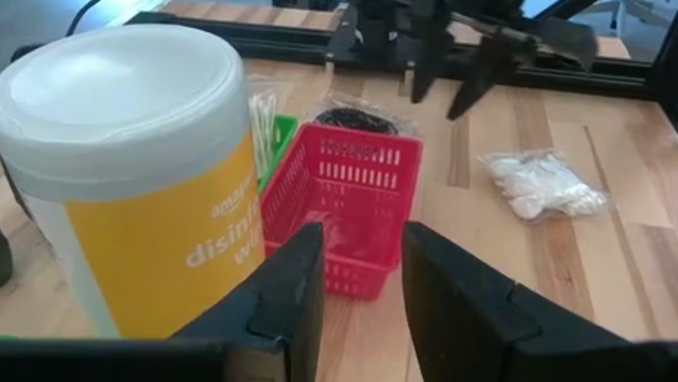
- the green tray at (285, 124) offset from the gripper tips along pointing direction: 347 mm
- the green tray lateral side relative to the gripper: Left
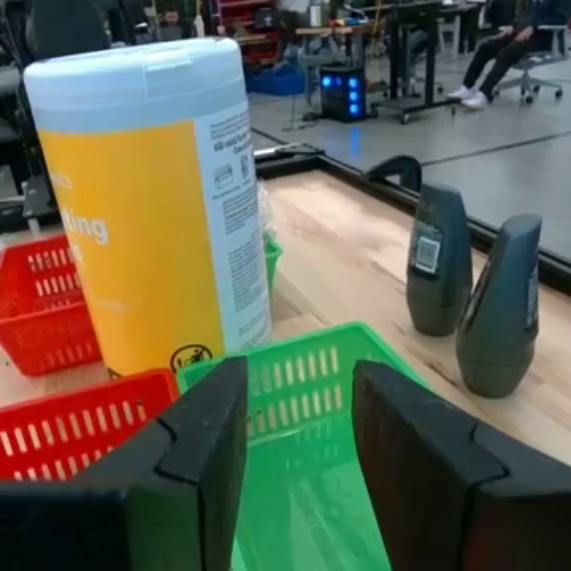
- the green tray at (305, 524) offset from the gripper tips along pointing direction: 97 mm
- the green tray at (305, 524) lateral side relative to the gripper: Right
